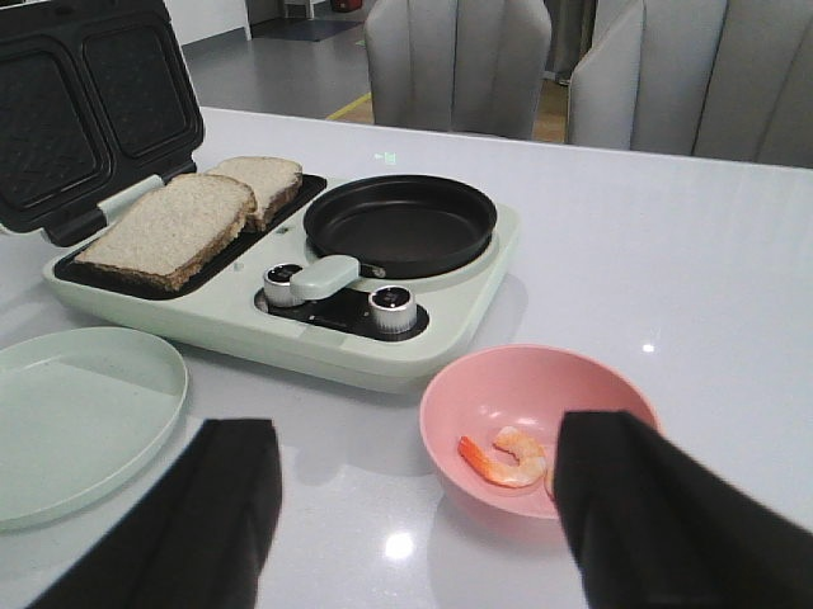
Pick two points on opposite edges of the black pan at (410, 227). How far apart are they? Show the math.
True span ≈ 15.7 cm
Edges: (305, 227), (493, 227)
Span in pixels = 493 - 305 = 188 px
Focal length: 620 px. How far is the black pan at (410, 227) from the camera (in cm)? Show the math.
Distance from the camera = focal length × true span / span in pixels = 620 × 15.7 / 188 = 51.8 cm
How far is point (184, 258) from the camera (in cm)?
48.4
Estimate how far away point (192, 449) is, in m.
0.104
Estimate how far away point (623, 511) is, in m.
0.081
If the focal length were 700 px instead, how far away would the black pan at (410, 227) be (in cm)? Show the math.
Distance from the camera = focal length × true span / span in pixels = 700 × 15.7 / 188 = 58.5 cm
